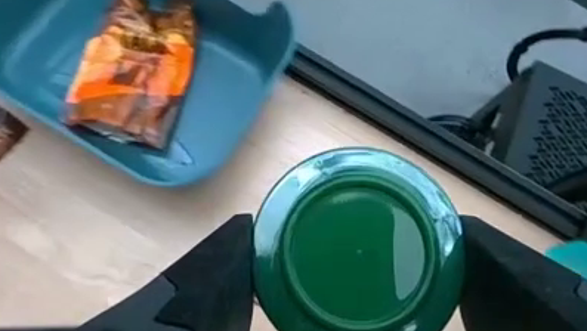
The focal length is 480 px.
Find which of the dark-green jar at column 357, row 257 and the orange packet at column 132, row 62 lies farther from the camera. The orange packet.
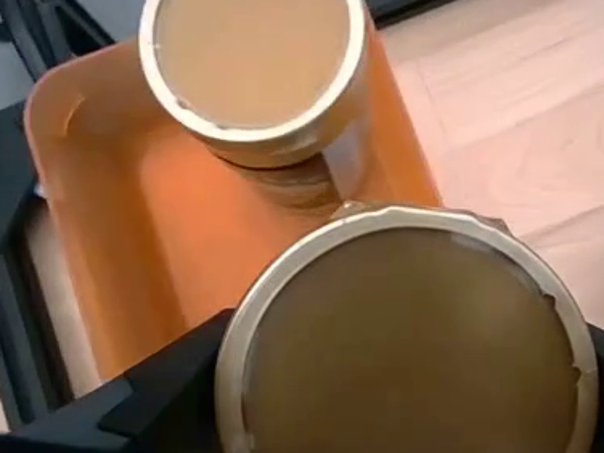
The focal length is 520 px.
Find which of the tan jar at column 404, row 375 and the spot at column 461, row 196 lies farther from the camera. The spot at column 461, row 196.
